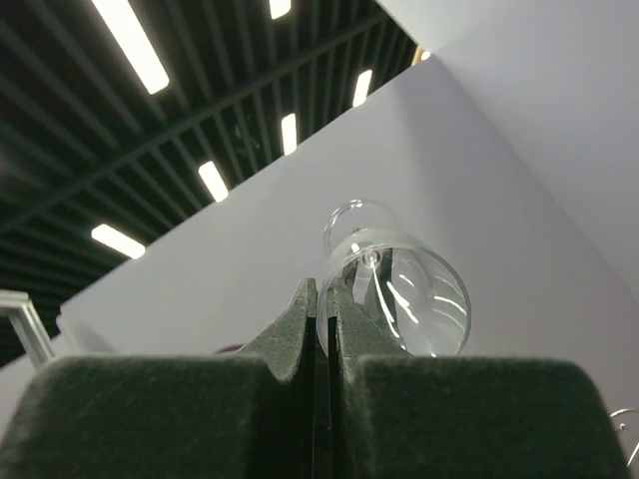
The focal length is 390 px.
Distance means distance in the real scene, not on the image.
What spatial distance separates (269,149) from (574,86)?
289.5 centimetres

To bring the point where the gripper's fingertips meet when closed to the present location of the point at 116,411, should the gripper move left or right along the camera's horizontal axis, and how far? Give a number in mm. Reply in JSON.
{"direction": "left", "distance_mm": 16}

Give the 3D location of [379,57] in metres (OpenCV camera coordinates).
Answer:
(0.438, -1.528, 3.175)

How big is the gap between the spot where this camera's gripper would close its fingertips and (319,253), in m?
0.684

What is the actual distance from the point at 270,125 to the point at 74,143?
55.00 inches

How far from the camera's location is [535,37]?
0.656 m

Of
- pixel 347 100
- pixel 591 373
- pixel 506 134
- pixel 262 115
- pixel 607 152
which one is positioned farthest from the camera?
pixel 347 100

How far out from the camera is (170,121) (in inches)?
92.53

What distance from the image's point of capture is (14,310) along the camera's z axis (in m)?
0.723

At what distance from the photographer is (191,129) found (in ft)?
8.314

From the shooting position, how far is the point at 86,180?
2.253 metres

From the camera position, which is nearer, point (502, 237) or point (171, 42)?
point (502, 237)

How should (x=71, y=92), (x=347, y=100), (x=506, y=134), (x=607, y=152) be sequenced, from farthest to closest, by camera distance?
1. (x=347, y=100)
2. (x=71, y=92)
3. (x=506, y=134)
4. (x=607, y=152)

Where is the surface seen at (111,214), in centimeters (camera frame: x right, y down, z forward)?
(-150.0, -21.5, 271.9)

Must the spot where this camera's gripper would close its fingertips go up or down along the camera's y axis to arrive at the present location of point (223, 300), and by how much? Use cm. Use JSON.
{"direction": "down", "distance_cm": 10.1}

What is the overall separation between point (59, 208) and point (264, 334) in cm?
279.9

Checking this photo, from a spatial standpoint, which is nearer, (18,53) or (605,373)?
(605,373)

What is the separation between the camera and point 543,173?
0.828 metres

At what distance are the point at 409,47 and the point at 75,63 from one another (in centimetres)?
261.0

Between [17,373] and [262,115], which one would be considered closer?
[17,373]

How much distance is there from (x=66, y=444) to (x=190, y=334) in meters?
0.834

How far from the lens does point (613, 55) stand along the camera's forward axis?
0.570 metres

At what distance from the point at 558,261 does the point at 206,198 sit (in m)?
3.025

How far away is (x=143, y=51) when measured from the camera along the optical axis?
71.32 inches

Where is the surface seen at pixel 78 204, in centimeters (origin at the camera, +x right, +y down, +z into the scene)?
(-154.1, -25.4, 241.5)

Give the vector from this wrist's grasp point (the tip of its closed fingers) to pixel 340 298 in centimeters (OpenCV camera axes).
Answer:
(0.6, 0.1, -3.1)

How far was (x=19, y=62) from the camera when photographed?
159.4 centimetres
